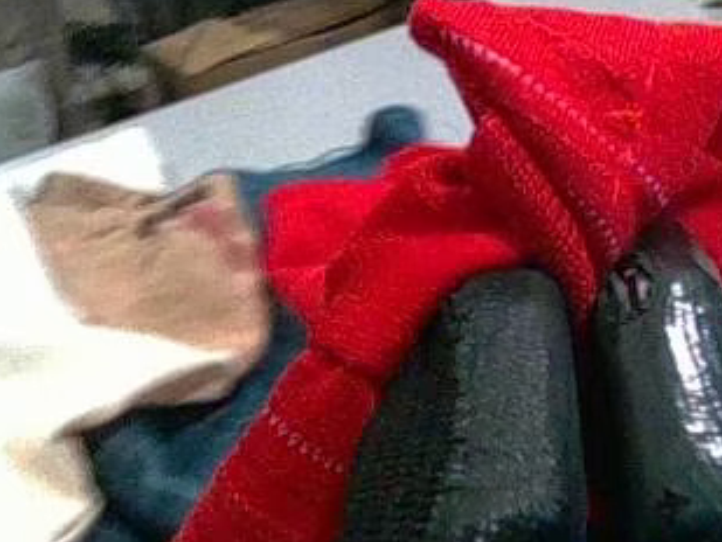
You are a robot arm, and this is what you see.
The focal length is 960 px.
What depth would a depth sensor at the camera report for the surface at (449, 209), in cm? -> 8.3
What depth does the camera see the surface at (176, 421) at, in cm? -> 32.2
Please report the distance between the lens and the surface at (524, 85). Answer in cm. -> 8.5
